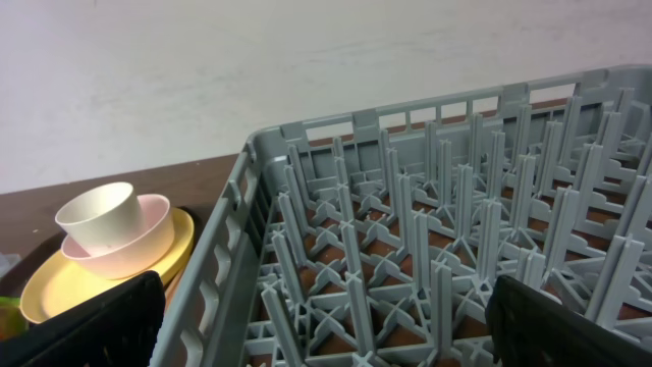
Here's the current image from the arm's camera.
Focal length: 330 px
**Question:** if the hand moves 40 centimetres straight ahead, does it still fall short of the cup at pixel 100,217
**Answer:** Nope

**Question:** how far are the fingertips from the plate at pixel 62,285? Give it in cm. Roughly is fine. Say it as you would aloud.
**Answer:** Forty-one centimetres

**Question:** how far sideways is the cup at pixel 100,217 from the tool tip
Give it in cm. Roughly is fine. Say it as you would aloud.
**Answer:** Left: twenty-two centimetres

